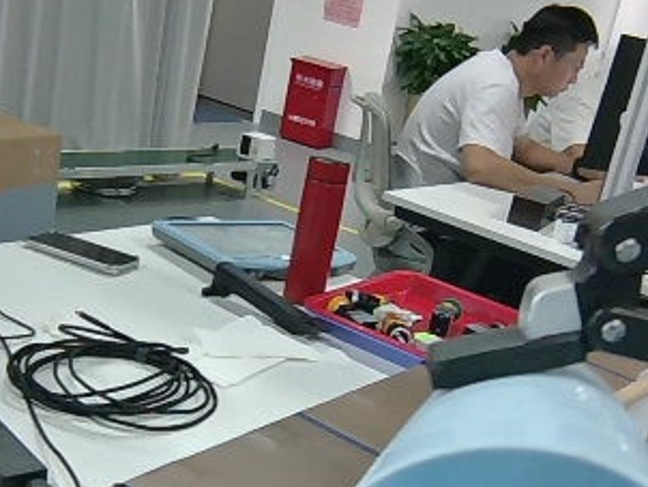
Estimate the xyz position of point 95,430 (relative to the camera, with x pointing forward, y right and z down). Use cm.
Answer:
(100.5, -23.4, 19.1)

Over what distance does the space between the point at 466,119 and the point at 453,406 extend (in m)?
2.634

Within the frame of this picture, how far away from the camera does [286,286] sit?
4.955 ft

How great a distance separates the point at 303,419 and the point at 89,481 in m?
0.212

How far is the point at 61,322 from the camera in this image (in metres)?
1.251

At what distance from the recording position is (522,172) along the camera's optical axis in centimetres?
267.7

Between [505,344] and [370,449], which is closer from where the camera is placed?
[505,344]

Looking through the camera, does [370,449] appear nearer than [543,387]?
No

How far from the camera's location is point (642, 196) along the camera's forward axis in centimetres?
30.4

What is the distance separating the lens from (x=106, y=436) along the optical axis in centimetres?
100.0

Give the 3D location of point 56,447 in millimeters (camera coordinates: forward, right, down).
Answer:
(961, -262, 200)

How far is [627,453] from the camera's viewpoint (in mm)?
242

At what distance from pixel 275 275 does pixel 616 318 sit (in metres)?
1.267

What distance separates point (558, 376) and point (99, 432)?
0.789 meters

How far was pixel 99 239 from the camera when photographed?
1.606m

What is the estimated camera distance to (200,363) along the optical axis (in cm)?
121.4

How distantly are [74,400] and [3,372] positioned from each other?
0.340 feet

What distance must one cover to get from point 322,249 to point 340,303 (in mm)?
92

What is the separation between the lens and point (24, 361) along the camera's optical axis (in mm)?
1099

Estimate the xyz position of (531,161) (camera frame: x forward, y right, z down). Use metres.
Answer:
(2.876, 0.590, -0.230)
